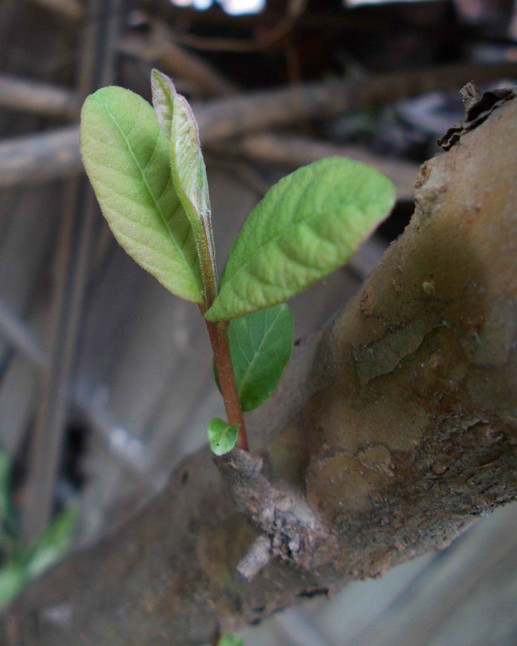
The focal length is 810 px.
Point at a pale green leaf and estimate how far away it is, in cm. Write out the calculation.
Location: (138, 187)
Edge pixels: (100, 90), (187, 299)
Apparent size = sqrt((187 - 100)^2 + (299 - 90)^2) = 226 px
Actual size: about 3.0 cm
Depth = focal length * actual size / apparent size = 810 * 3.0 / 226 = 10.8 cm
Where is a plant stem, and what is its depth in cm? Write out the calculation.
Location: (219, 339)
Edge pixels: (202, 220), (243, 449)
Apparent size = sqrt((243 - 202)^2 + (449 - 220)^2) = 233 px
Actual size: about 3.3 cm
Depth = focal length * actual size / apparent size = 810 * 3.3 / 233 = 11.5 cm
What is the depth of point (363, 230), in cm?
8.7
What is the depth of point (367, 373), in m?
0.11
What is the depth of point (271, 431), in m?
0.14
